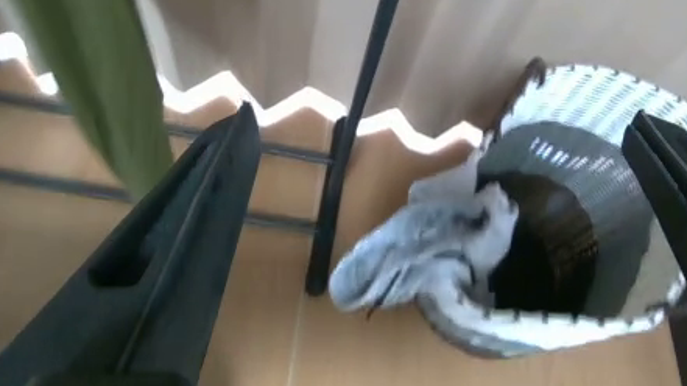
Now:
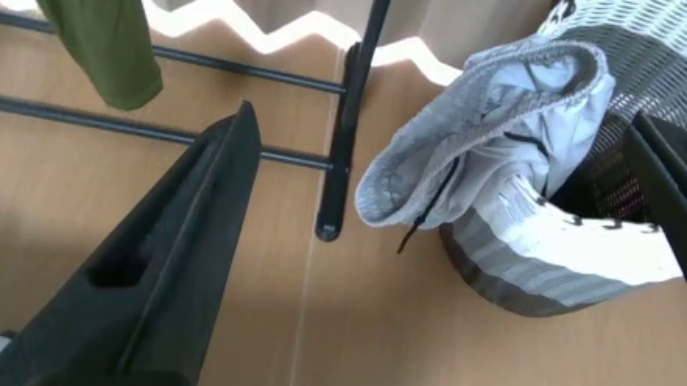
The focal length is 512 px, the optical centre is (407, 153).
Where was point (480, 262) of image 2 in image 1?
[434, 322]
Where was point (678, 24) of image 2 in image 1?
[603, 120]
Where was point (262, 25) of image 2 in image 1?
[261, 101]
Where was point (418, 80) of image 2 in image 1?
[397, 148]
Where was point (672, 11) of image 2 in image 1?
[597, 111]
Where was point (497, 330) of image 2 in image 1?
[457, 371]
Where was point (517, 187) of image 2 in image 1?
[445, 289]
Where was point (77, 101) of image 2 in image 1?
[104, 177]
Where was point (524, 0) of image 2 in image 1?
[484, 85]
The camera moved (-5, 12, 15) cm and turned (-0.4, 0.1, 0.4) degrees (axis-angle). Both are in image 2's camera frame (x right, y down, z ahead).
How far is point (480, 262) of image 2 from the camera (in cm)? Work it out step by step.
Same point in image 1: (434, 322)
Lens distortion: small
With the camera's turn undone = (434, 322) rotated by (0.4, -0.1, -0.4) degrees = (434, 318)
Parallax in y = 318 − 262 = 56 px
Pixels from centre = 318 − 153 = 165 px
Depth = (focal length × move down − pixels from centre × move ahead) ÷ parallax = (512 × 12 − 165 × 15) ÷ 56 = (6144 − 2475) ÷ 56 = 3669 ÷ 56 = 65.5 cm
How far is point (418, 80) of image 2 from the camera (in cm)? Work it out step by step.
Same point in image 1: (397, 148)
Lens distortion: small
With the camera's turn undone = (397, 148) rotated by (0.4, -0.1, -0.4) degrees = (396, 144)
Parallax in y = 144 − 80 = 64 px
Pixels from centre = 144 − 153 = -9 px
Depth = (focal length × move down − pixels from centre × move ahead) ÷ parallax = (512 × 12 − (-9) × 15) ÷ 64 = (6144 − (-135)) ÷ 64 = 6279 ÷ 64 = 98.1 cm
